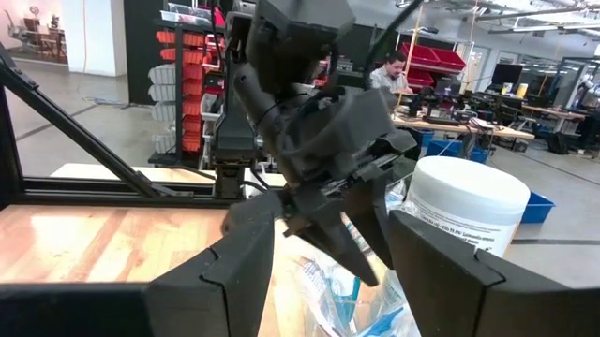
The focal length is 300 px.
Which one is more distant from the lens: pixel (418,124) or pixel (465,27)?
Pixel (465,27).
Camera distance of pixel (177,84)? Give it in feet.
8.0 feet.
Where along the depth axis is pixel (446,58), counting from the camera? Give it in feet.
14.8 feet.
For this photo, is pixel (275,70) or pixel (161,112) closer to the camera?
Pixel (275,70).
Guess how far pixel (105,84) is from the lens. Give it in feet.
14.8 feet.
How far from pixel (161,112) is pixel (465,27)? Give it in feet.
15.1 feet.
